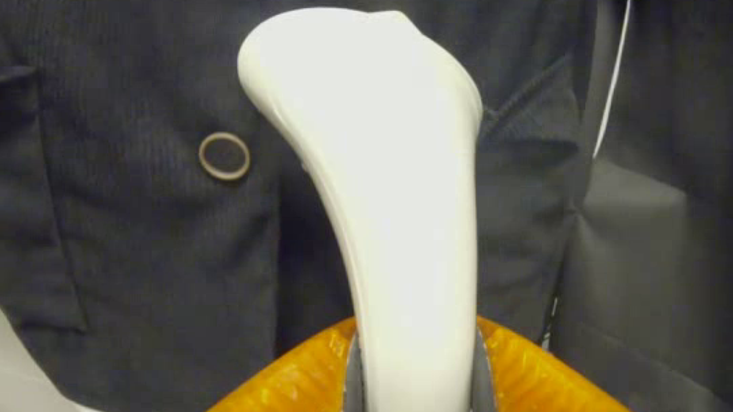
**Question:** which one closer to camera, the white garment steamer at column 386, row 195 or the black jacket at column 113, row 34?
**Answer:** the white garment steamer

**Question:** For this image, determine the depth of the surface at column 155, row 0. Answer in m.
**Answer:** around 0.145 m

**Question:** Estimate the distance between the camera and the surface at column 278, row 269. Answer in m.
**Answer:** around 0.213 m

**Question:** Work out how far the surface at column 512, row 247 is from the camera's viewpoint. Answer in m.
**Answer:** around 0.245 m

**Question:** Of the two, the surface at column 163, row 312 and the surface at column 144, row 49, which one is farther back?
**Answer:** the surface at column 163, row 312

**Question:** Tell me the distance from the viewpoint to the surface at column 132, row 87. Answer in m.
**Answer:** around 0.160 m

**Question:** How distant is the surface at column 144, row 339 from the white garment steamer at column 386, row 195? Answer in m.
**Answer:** around 0.173 m

